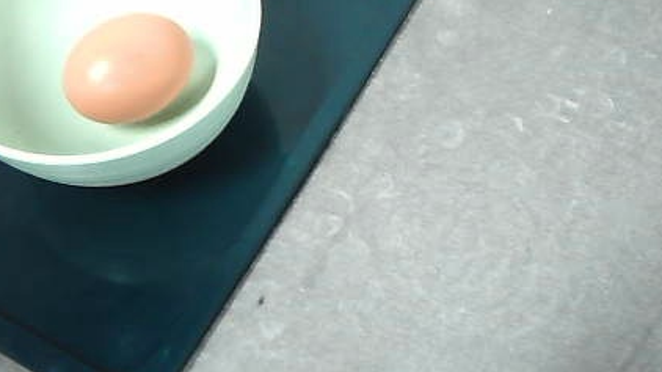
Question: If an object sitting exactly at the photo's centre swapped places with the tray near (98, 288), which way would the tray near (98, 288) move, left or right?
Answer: right

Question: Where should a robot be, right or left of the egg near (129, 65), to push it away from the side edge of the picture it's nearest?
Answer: left

